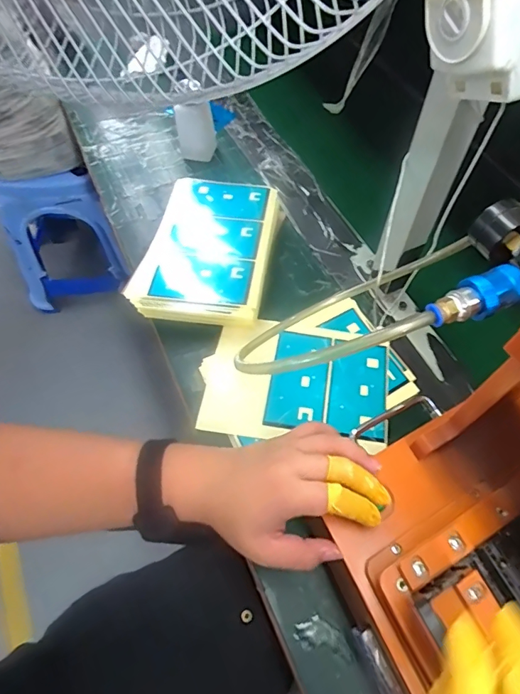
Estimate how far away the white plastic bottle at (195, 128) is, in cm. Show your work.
Endpoints: (191, 104), (201, 162)
Real size ≈ 10.2 cm
Apparent size = √((201 − 191)² + (162 − 104)²) = 59 px
Focal length ≈ 440 px
Distance = focal length × real size / apparent size = 440 × 10.2 / 59 = 76.1 cm
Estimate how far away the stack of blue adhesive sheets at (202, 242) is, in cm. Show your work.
Endpoints: (220, 181), (183, 322)
Real size ≈ 20.9 cm
Apparent size = √((220 − 183)² + (322 − 181)²) = 146 px
Distance = focal length × real size / apparent size = 440 × 20.9 / 146 = 63.0 cm
